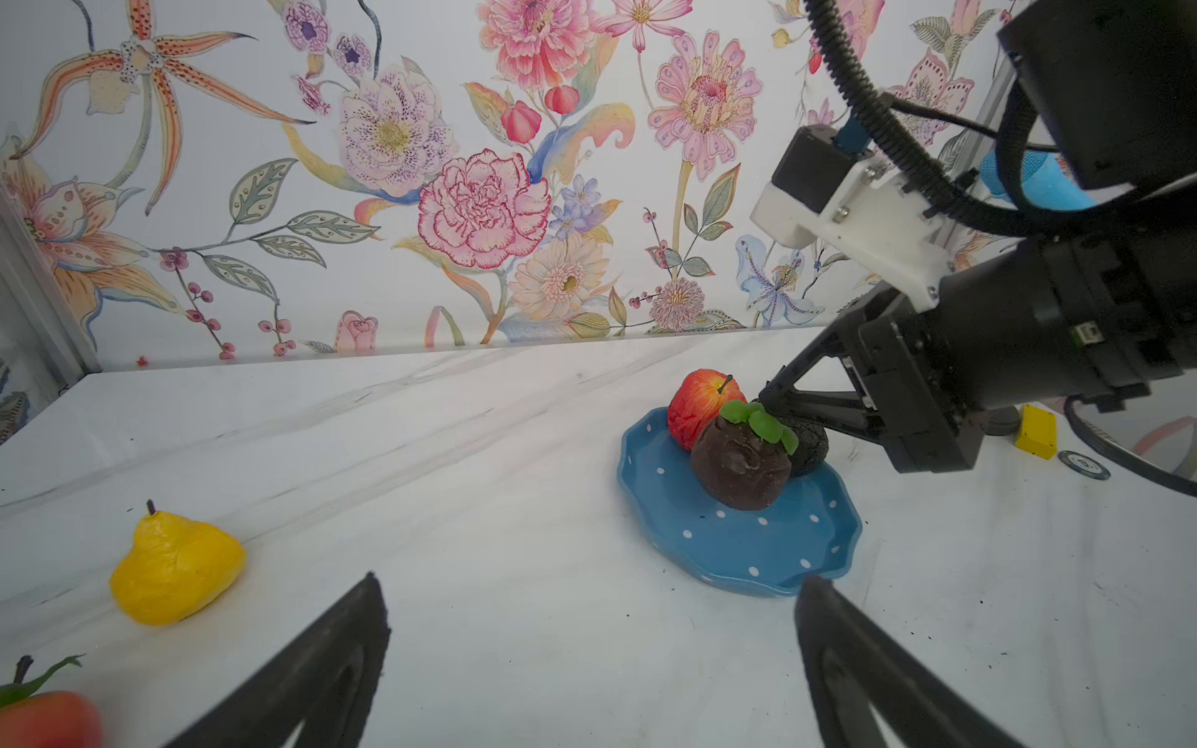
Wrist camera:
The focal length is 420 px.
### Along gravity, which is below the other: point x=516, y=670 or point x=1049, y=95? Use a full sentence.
Of point x=516, y=670 and point x=1049, y=95, point x=516, y=670 is lower.

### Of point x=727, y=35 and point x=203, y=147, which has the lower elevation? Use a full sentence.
The one that's lower is point x=203, y=147.

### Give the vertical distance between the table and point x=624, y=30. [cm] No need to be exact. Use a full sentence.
Relative to the table, the height of point x=624, y=30 is 33cm.

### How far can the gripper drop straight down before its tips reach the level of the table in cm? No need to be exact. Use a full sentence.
To bring its tips level with the table, the hand must descend 18cm.

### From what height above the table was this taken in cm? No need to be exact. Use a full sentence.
The lens's height over the table is 27cm.

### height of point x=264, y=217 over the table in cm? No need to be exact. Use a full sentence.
Relative to the table, the height of point x=264, y=217 is 14cm.

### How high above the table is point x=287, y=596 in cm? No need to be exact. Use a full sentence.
Point x=287, y=596 is 0cm above the table.

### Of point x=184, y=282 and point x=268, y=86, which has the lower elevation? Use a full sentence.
Of point x=184, y=282 and point x=268, y=86, point x=184, y=282 is lower.

